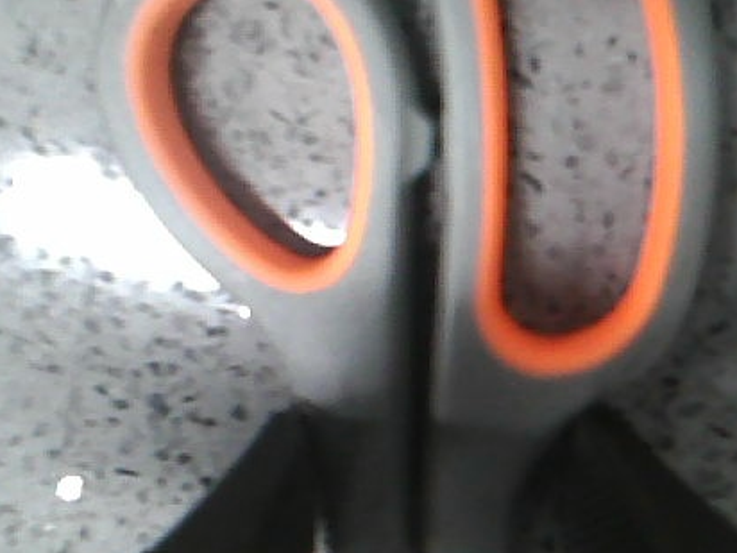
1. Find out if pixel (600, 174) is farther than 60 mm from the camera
Yes
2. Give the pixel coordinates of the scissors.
(469, 185)
